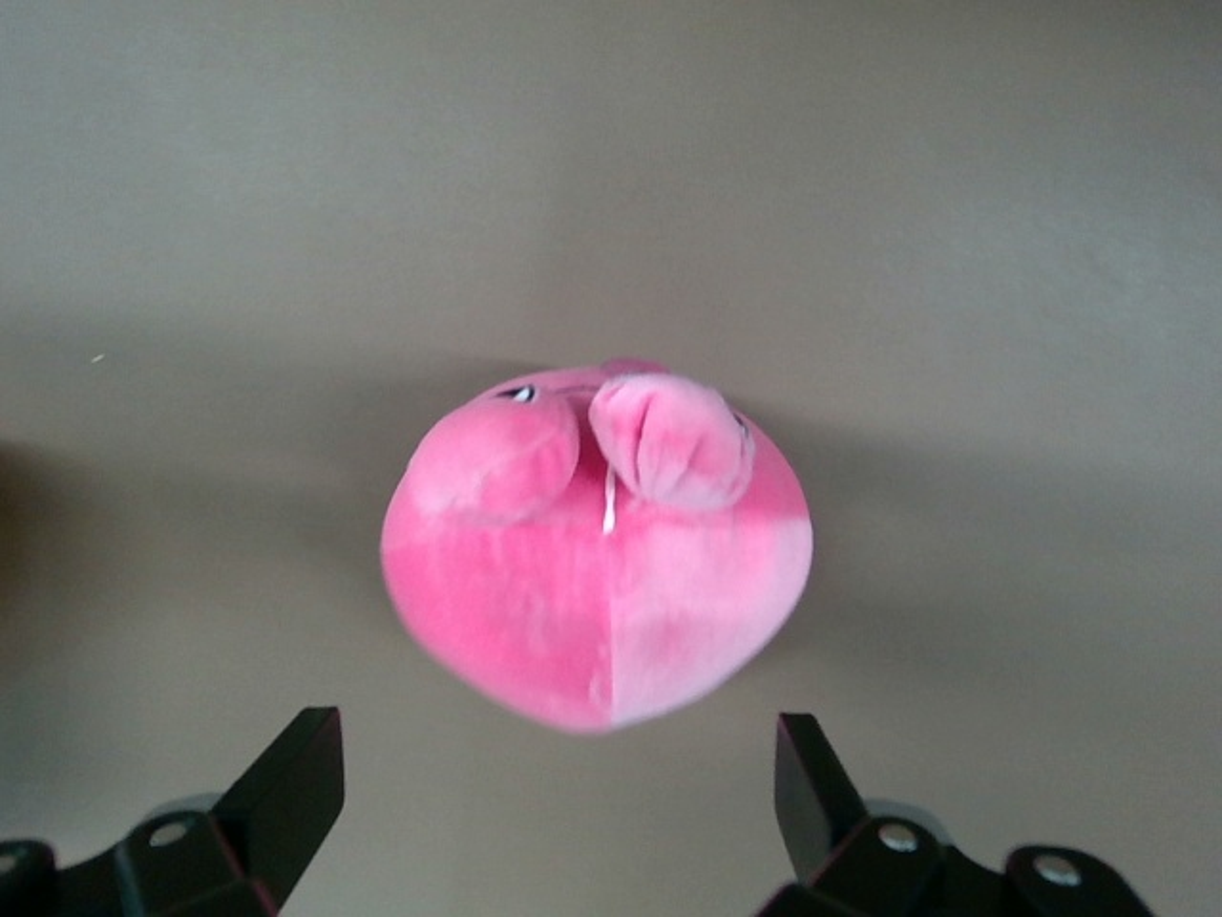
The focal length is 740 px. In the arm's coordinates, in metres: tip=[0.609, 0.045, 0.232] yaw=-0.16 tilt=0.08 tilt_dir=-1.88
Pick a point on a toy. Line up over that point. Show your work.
Toy: at (596, 533)
Going straight down, the gripper lands at: (585, 578)
Gap right in the picture ≈ 0.004 m
Gap up in the picture ≈ 0.017 m
Picture right, in the arm's axes = (cos(yaw), sin(yaw)) = (cos(-0.16), sin(-0.16)) = (0.987, -0.159)
Picture up, in the arm's axes = (-sin(yaw), cos(yaw)) = (0.159, 0.987)
Move = gap right * picture right + gap up * picture up = 0.004 * (0.987, -0.159) + 0.017 * (0.159, 0.987) = (0.007, 0.016) m
Goal = tip + move = (0.609, 0.045) + (0.007, 0.016) = (0.616, 0.061) m
Length of the move = sqrt(0.007^2 + 0.016^2) = 0.017 m
Lined up before moving (within 0.02 m)? 0.017 < 0.02, so yes
